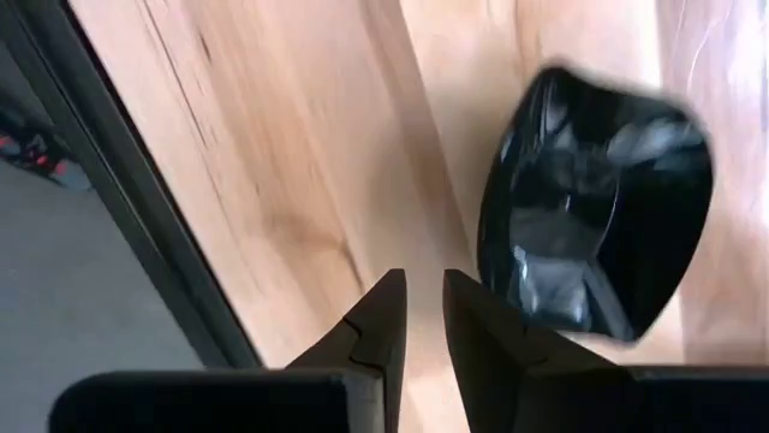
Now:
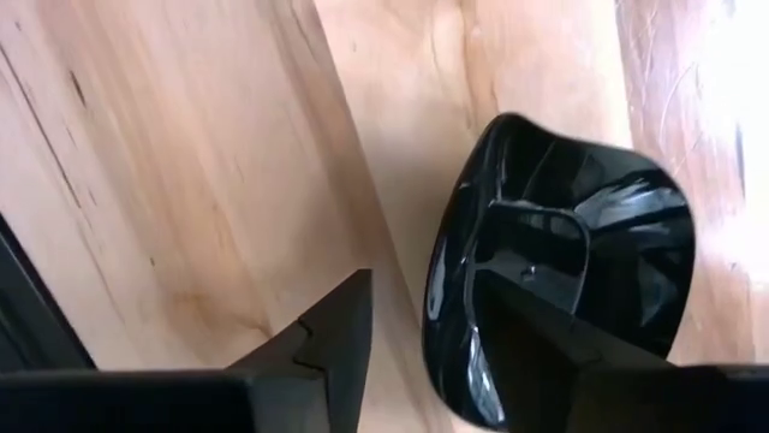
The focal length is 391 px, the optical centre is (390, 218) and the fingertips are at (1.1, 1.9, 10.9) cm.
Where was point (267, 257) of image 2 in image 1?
[346, 187]
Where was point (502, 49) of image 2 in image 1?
[547, 10]
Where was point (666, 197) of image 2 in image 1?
[684, 138]
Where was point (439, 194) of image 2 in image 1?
[490, 135]
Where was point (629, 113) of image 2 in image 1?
[660, 58]
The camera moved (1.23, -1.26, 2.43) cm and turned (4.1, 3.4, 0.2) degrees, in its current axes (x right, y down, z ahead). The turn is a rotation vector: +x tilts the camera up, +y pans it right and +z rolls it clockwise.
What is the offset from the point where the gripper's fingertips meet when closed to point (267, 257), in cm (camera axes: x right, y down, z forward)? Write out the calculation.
Match in image 1: (346, 187)
Lens distortion: small
Corrected for the turn = (346, 187) rotated by (-4.1, -3.4, -0.2) degrees = (322, 215)
Disparity in x = 322 − 267 = 55 px
Pixels from centre = 322 − 390 = -68 px
Depth = (focal length × move right − pixels from centre × move ahead) ÷ disparity = (391 × 1.23 − (-68) × 2.43) ÷ 55 = (480.93 − (-165.24)) ÷ 55 = 646.17 ÷ 55 = 11.7 cm
Right of the camera = (x − centre x) × depth ÷ focal length = (267 − 390) × 11.7 ÷ 391 = -3.7 cm
Down from the camera = (y − centre y) × depth ÷ focal length = (257 − 218) × 11.7 ÷ 391 = 1.2 cm
From the fingertips = (right, down, depth) − fingertips = (-3.7, 1.2, 11.7) − (1.1, 1.9, 10.9) = (-4.8, -0.7, 0.8) cm
Would closing now pinch that exact spot? maybe
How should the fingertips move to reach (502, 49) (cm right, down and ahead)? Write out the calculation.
Match in image 1: (547, 10)
Lens distortion: small, but the point shifts too little to triangulate reliably
Depth ≈ 11.4 cm
Right of the camera = (x − centre x) × depth ÷ focal length = (502 − 390) × 11.4 ÷ 391 = 3.3 cm
Down from the camera = (y − centre y) × depth ÷ focal length = (49 − 218) × 11.4 ÷ 391 = -4.9 cm
From the fingertips = (right, down, depth) − fingertips = (3.3, -4.9, 11.4) − (1.1, 1.9, 10.9) = (2.2, -6.8, 0.5) cm
Would closing now pinch that exact spot? no
